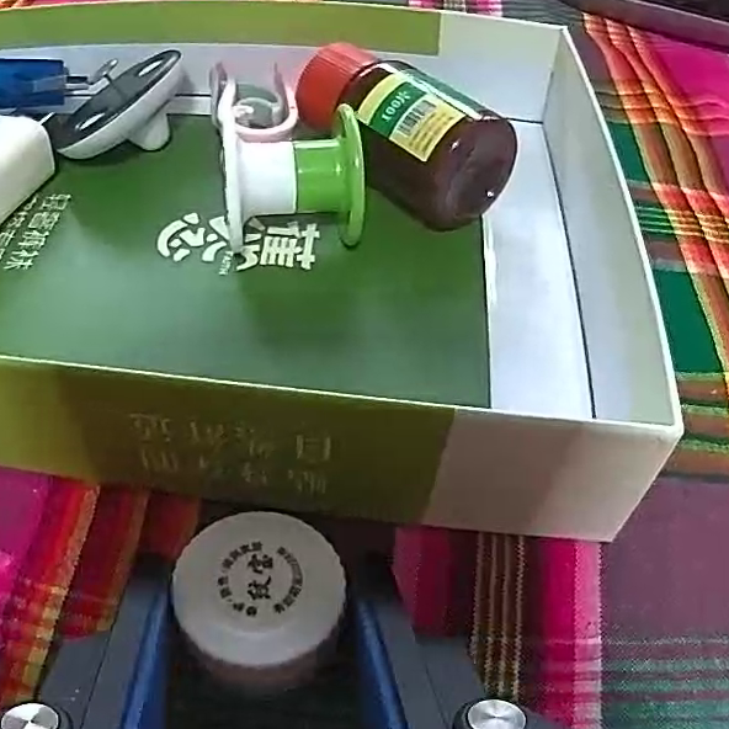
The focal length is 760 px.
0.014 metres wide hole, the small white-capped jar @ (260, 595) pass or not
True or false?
false
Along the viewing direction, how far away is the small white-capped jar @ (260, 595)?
0.108 metres
